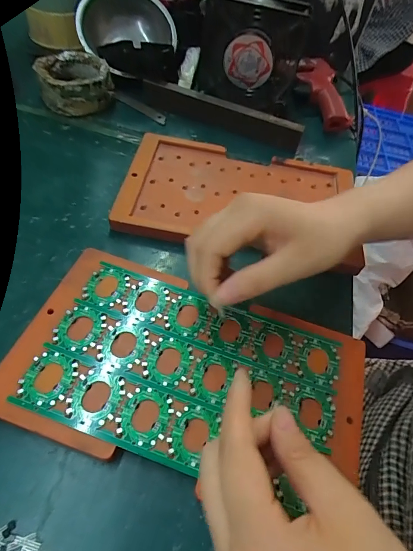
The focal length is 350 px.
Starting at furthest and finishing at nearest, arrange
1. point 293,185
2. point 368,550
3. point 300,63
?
point 300,63 → point 293,185 → point 368,550

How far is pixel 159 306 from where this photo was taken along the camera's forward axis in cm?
27.1

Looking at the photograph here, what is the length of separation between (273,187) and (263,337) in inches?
7.39

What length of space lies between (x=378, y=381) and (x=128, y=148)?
381mm

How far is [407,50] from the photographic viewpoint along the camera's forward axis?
3.810ft

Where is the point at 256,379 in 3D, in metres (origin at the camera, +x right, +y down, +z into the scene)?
(0.035, 0.073, 0.246)

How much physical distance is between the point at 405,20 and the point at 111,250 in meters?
1.330

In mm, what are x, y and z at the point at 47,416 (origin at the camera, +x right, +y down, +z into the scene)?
(-99, 88, 217)

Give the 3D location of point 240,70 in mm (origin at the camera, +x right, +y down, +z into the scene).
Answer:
(42, -253, 432)

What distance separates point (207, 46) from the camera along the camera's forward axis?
426 mm

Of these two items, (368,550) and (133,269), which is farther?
(133,269)

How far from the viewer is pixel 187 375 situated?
0.242 metres

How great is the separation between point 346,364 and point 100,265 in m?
0.207

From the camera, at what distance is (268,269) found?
21.8cm

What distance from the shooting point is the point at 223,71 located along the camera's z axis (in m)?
0.440

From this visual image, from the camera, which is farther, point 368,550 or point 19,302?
point 19,302

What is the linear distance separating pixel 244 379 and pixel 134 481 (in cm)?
10.6

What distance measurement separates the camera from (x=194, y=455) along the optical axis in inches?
8.38

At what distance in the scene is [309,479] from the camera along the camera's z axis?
0.498ft

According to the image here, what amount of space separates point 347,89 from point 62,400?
57.6cm

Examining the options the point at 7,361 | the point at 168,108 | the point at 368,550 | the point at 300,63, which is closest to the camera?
the point at 368,550

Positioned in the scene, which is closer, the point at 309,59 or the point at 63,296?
the point at 63,296

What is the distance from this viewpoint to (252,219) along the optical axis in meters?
0.211
